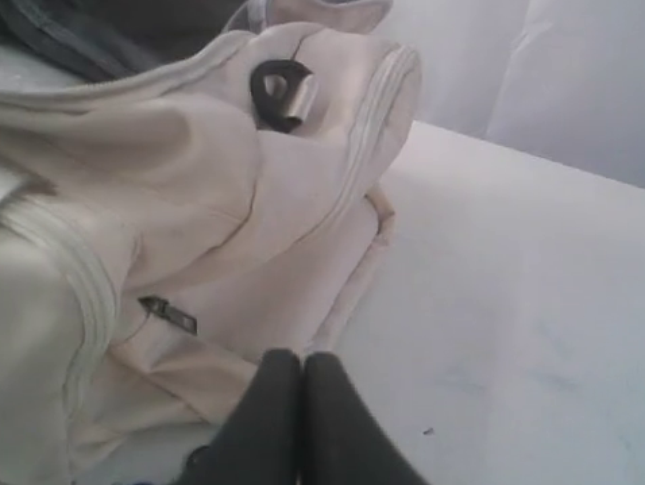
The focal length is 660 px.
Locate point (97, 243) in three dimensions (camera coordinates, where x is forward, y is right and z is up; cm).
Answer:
(21.8, -7.4, 0.0)

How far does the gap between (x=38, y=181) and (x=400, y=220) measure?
1.143 ft

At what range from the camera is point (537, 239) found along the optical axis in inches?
22.18

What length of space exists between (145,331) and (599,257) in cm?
39.8

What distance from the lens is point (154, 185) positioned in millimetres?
235

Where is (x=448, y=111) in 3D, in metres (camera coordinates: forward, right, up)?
(0.792, 0.150, 0.156)

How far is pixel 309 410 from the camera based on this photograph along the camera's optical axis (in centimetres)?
9.6

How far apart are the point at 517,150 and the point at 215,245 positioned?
0.618 meters

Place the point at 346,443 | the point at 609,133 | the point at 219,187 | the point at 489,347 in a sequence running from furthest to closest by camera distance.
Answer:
the point at 609,133
the point at 489,347
the point at 219,187
the point at 346,443

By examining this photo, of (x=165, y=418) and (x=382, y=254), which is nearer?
(x=165, y=418)

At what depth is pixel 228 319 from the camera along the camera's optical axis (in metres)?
0.347

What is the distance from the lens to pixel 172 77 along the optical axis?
0.254 meters

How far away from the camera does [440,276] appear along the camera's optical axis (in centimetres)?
49.0

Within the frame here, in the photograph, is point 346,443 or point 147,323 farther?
point 147,323

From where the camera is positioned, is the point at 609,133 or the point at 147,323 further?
the point at 609,133

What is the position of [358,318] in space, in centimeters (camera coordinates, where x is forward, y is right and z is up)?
(43.2, 2.3, -4.9)

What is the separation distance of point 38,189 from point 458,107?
626 mm

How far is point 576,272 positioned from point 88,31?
0.408 m

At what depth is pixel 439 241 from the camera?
0.529 meters

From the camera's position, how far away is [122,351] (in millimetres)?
305

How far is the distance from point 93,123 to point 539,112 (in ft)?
2.074

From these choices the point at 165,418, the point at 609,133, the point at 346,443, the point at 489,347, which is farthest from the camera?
the point at 609,133

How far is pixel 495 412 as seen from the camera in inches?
15.29
